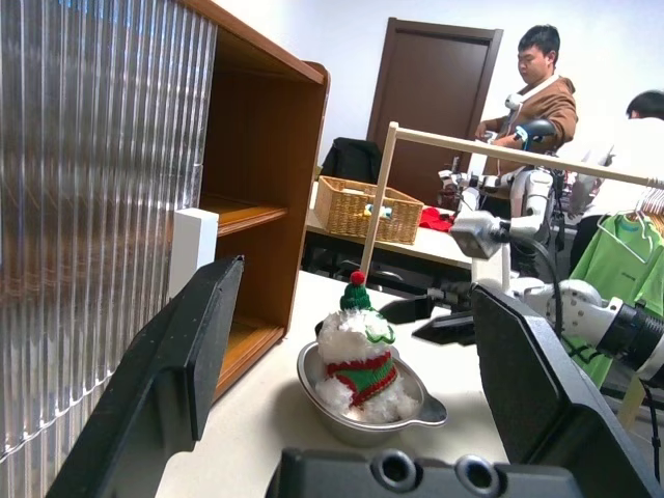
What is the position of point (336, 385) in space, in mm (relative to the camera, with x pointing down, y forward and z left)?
(126, 383, -5)

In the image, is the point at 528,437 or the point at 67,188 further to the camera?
the point at 67,188

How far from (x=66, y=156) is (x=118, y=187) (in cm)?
3.4

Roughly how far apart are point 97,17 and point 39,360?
15.7 centimetres

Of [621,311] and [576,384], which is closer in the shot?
[576,384]

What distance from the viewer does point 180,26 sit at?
22.2 centimetres

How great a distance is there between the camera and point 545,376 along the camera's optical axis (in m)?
0.075

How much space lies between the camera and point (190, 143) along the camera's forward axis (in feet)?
0.838

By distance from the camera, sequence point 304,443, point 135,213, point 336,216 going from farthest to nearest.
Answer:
1. point 336,216
2. point 304,443
3. point 135,213

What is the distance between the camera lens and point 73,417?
215 mm

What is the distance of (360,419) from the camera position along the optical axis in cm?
37.8

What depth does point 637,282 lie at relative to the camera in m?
0.969

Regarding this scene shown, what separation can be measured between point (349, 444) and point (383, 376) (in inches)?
2.76

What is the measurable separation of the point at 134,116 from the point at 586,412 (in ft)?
0.728

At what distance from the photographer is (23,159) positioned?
158 millimetres

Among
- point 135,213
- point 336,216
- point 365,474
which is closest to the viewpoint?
point 365,474

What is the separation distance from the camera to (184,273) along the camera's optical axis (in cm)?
26.2

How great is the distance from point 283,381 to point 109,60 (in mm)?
351

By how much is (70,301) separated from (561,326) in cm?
41.9

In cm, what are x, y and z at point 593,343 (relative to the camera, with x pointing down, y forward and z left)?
(9.4, 40.6, -26.3)

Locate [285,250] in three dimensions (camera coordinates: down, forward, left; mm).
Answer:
(0, 489, 55)

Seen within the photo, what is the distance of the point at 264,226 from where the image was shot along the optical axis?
1.598ft

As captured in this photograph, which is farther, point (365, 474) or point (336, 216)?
point (336, 216)
